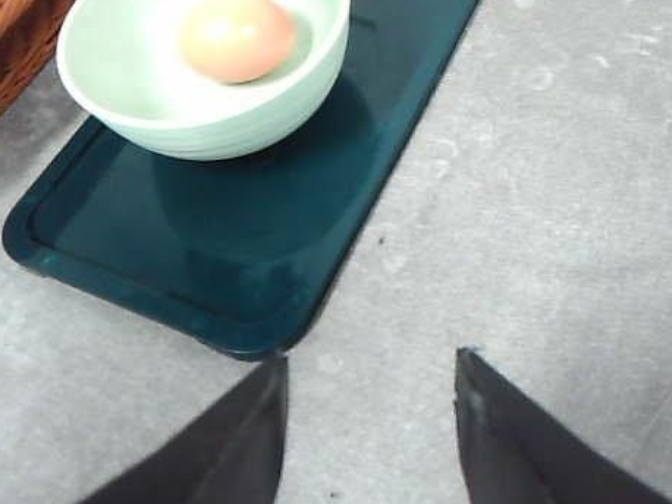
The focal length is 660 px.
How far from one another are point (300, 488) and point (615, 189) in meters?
0.179

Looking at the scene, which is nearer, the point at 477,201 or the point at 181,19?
the point at 477,201

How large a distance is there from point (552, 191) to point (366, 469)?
142 mm

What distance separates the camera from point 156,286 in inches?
11.68

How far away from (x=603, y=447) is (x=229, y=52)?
23.0cm

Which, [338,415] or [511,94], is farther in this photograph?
[511,94]

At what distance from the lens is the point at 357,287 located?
283mm

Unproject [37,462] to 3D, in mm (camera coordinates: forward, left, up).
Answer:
(272, 116, -82)

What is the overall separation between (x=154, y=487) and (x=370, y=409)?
0.600 ft

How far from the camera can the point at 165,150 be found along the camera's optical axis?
283mm

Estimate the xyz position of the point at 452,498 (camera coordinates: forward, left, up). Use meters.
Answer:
(0.238, -0.041, -0.087)

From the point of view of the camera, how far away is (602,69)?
315 mm

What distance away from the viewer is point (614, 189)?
283mm

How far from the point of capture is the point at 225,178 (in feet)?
1.051

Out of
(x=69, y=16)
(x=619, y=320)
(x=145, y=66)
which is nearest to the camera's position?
(x=619, y=320)

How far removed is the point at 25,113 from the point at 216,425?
0.328 metres

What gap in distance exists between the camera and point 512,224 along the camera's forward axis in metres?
0.284

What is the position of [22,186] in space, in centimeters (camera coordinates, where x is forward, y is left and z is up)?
(34.4, 15.8, 3.3)

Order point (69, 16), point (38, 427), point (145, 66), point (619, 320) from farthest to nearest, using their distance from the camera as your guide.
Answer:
point (145, 66) → point (69, 16) → point (38, 427) → point (619, 320)

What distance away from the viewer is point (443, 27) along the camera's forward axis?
13.36 inches

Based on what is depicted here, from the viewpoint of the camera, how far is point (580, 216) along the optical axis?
0.919 ft

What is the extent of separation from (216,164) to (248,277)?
6.8 cm

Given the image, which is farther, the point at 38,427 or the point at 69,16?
the point at 69,16
